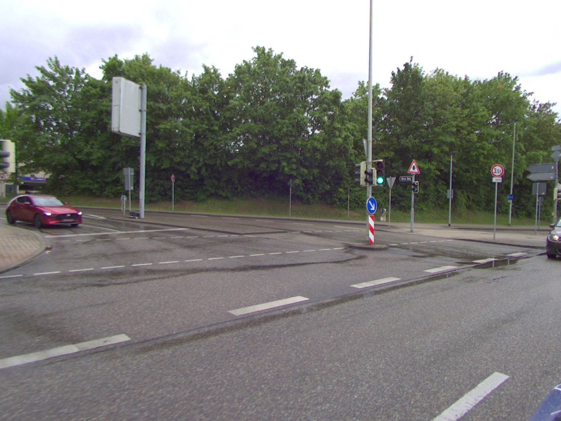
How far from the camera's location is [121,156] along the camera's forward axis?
114 ft

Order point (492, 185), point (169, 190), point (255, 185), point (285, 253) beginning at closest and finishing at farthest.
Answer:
point (285, 253) → point (169, 190) → point (255, 185) → point (492, 185)

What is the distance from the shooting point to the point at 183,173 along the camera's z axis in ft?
116

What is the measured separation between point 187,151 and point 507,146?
33769 mm

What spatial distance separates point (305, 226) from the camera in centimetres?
2057

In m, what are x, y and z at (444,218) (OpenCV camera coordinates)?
(17.10, 0.83, 38.10)

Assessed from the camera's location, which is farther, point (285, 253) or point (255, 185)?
point (255, 185)

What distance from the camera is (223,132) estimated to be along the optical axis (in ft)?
113

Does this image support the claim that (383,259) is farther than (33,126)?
No

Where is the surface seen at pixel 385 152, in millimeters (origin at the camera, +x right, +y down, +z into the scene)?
(10425, -5563, 36175)

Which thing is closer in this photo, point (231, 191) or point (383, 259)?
point (383, 259)

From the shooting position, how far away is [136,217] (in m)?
22.1

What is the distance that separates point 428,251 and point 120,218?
17432mm

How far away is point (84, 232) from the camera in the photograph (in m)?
15.0

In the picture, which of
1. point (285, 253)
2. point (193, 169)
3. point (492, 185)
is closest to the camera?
point (285, 253)

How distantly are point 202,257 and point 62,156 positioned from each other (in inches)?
1228

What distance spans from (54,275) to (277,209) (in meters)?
27.7

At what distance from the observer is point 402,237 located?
55.7ft

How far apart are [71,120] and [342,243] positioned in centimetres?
3404

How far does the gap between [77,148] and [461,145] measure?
126 feet

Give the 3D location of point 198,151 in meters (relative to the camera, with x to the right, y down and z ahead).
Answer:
(-7.54, -5.24, 33.16)

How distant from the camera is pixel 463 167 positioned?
125 ft

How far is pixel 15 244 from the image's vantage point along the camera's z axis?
36.6ft
